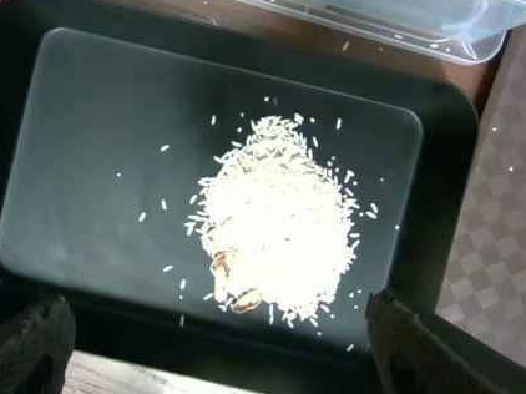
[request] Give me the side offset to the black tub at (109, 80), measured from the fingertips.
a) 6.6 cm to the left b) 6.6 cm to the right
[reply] a
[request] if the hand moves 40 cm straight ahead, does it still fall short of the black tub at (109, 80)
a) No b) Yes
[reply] a
